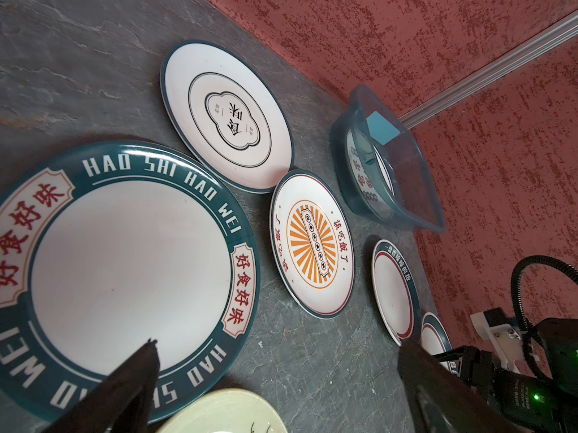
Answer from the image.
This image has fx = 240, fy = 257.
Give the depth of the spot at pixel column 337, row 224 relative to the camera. Estimated at 38.7 centimetres.
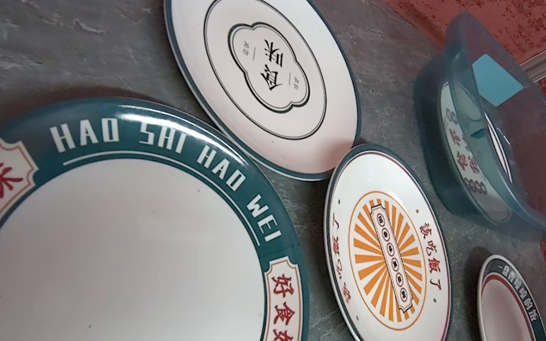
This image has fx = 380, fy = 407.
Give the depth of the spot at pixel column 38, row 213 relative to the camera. Estimated at 18.0 centimetres.
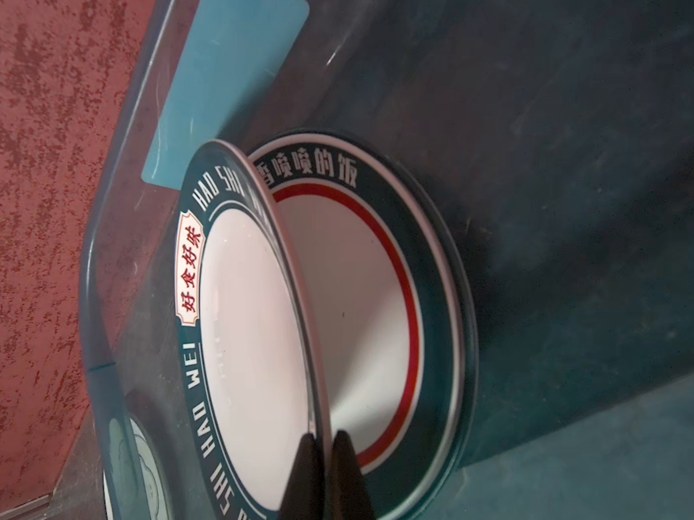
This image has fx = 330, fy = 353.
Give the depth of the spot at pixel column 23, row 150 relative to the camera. Estimated at 23.1 centimetres.
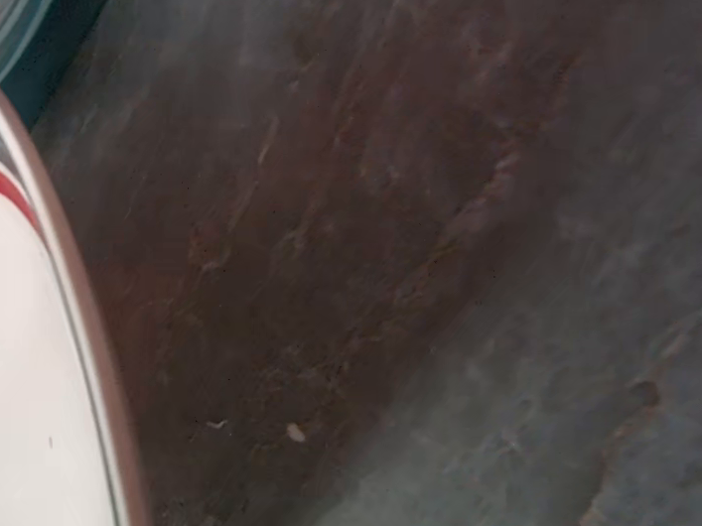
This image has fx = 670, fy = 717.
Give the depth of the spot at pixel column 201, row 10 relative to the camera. Estimated at 21.5 centimetres.
